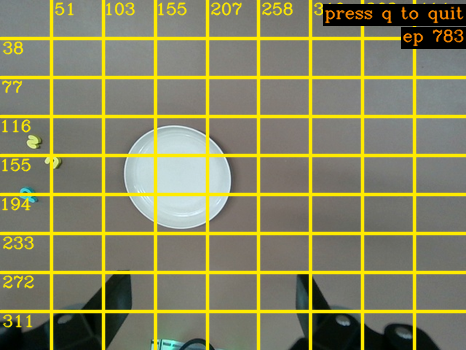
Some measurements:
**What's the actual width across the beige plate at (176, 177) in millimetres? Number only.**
201

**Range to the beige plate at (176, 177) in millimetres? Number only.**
539

